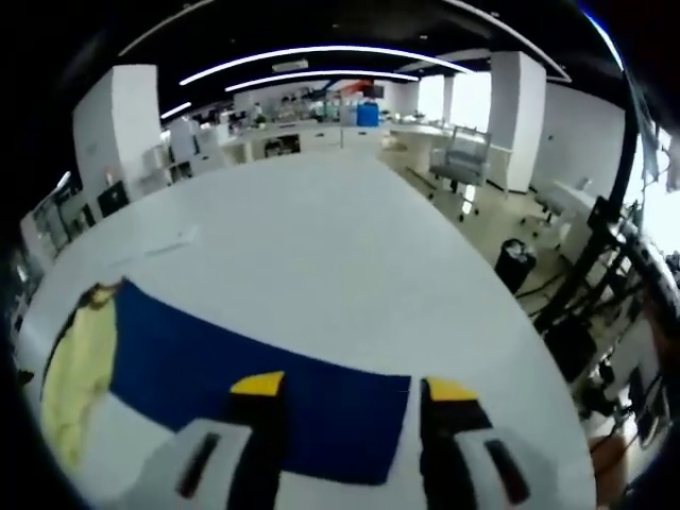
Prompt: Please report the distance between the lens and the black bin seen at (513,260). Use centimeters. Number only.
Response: 112.6

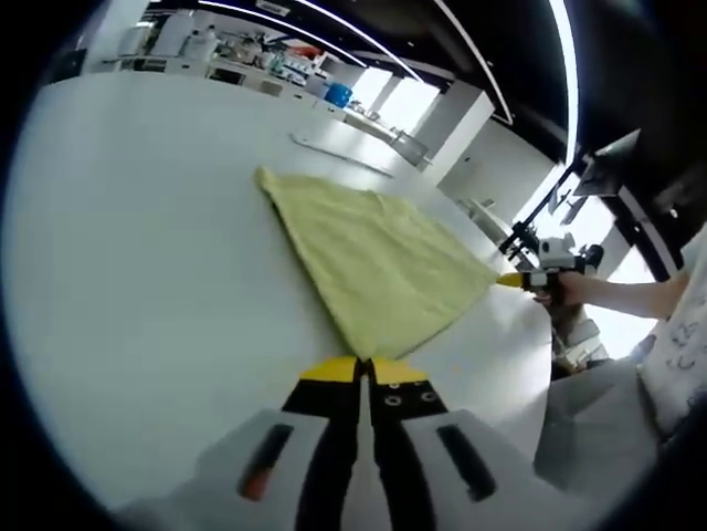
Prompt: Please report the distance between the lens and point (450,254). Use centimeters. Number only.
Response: 33.7

